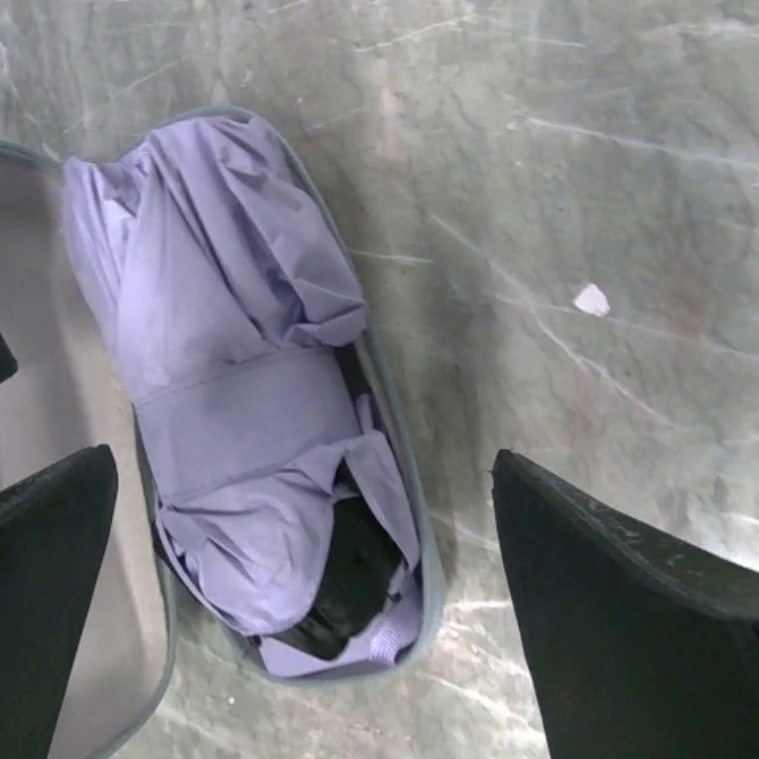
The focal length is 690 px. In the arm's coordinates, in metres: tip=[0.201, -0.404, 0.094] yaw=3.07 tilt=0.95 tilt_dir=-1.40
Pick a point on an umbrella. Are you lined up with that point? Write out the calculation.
Umbrella: at (239, 411)
Spot straight below the gripper: (335, 455)
Gap right in the image ≈ -0.025 m
Gap up in the image ≈ 0.010 m
Image right, in the arm's axes = (cos(yaw), sin(yaw)) = (cos(3.07), sin(3.07)) = (-0.997, 0.072)
Image up, in the arm's axes = (-sin(yaw), cos(yaw)) = (-0.072, -0.997)
Move = gap right * image right + gap up * image up = -0.025 * (-0.997, 0.072) + 0.010 * (-0.072, -0.997) = (0.024, -0.012) m
New position = tip + move = (0.201, -0.404) + (0.024, -0.012) = (0.225, -0.416) m
Length of the move = sqrt(0.024^2 + (-0.012)^2) = 0.027 m
Lined up (within 0.02 m)? 0.027 >= 0.02, so no
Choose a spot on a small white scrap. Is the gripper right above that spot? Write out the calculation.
Small white scrap: at (592, 298)
Spot straight below the gripper: (335, 455)
Gap right in the image ≈ 0.063 m
Gap up in the image ≈ 0.045 m
Image right, in the arm's axes = (cos(yaw), sin(yaw)) = (cos(3.07), sin(3.07)) = (-0.997, 0.072)
Image up, in the arm's axes = (-sin(yaw), cos(yaw)) = (-0.072, -0.997)
Move = gap right * image right + gap up * image up = 0.063 * (-0.997, 0.072) + 0.045 * (-0.072, -0.997) = (-0.066, -0.040) m
New position = tip + move = (0.201, -0.404) + (-0.066, -0.040) = (0.135, -0.444) m
Length of the move = sqrt((-0.066)^2 + (-0.040)^2) = 0.077 m
Lined up (within 0.02 m)? 0.077 >= 0.02, so no
